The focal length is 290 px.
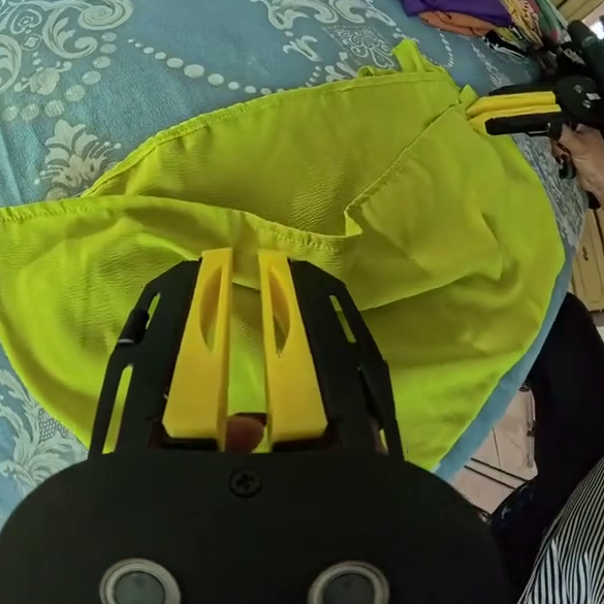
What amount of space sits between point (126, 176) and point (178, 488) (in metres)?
0.22

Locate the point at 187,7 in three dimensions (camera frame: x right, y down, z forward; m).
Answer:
(-0.121, -0.356, 0.214)

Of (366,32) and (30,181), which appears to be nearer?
(30,181)

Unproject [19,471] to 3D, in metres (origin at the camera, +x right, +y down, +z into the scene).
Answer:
(-0.224, 0.158, 0.144)

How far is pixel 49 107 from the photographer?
0.16 meters

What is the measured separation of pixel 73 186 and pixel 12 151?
8.4cm

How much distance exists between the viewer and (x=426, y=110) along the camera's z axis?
32.0 cm

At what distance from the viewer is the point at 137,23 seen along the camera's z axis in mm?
191

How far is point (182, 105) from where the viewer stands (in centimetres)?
21.5

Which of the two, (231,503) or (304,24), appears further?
(304,24)

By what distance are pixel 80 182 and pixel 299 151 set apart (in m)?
0.20

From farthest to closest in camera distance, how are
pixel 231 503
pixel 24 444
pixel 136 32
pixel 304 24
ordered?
pixel 304 24
pixel 136 32
pixel 24 444
pixel 231 503

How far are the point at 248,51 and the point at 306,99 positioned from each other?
0.10 meters

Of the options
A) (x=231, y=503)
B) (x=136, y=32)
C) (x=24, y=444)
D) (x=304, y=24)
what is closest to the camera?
(x=231, y=503)

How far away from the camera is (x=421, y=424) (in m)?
0.27

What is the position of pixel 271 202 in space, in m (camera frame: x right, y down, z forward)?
(-0.025, -0.083, 0.234)

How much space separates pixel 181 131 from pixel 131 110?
0.219 feet

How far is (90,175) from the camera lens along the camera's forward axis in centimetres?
18.2

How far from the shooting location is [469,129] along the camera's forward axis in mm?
339

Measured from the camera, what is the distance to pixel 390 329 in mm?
253

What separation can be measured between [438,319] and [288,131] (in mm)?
229

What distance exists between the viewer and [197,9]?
0.22m

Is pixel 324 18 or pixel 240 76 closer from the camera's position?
pixel 240 76
